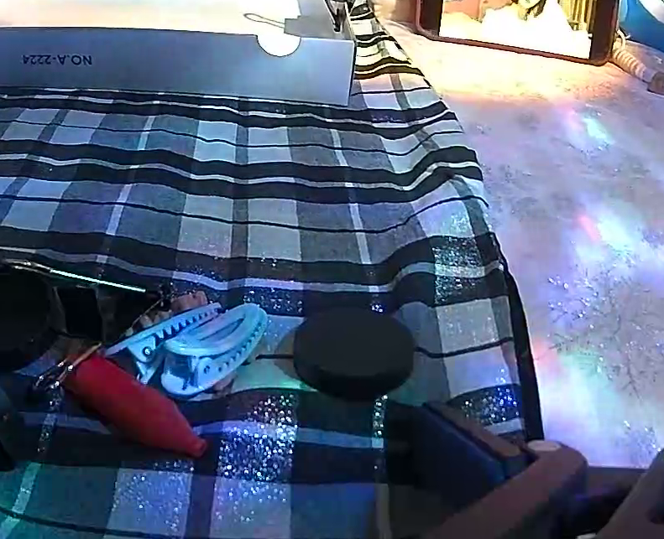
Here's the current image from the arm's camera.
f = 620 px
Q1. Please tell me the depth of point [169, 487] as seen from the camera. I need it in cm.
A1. Around 13.4 centimetres.

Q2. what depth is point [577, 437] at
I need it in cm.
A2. Around 16.3 centimetres.

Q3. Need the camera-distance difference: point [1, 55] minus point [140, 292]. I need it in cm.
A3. Around 11.0 centimetres.

